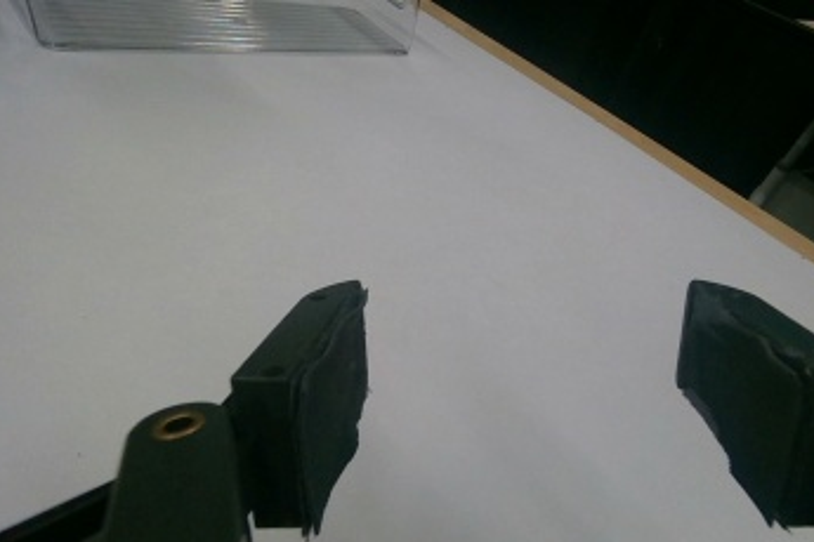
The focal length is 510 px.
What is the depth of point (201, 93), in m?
0.290
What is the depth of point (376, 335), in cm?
20.0
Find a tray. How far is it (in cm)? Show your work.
Position in the image: (220, 24)
Endpoints: (34, 27), (414, 27)
Span in pixels = 414 - 34 = 380 px
True span ≈ 25.3 cm
Depth = focal length * true span / span in pixels = 510 * 25.3 / 380 = 34.0 cm
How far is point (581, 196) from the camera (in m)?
0.340
